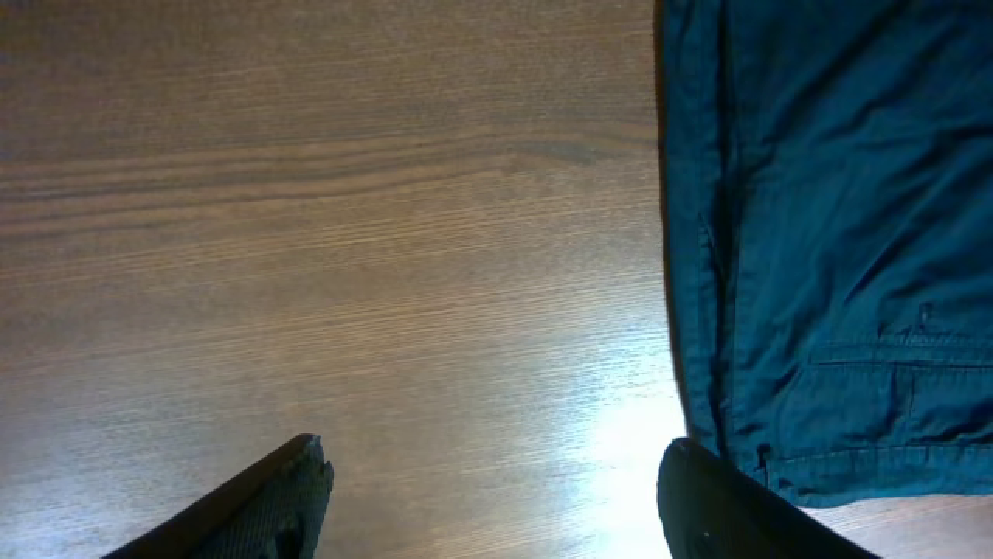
In gripper coordinates, the offset from the fingertips to the dark navy garment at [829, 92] is 19 cm to the right, 5 cm up and 23 cm forward.
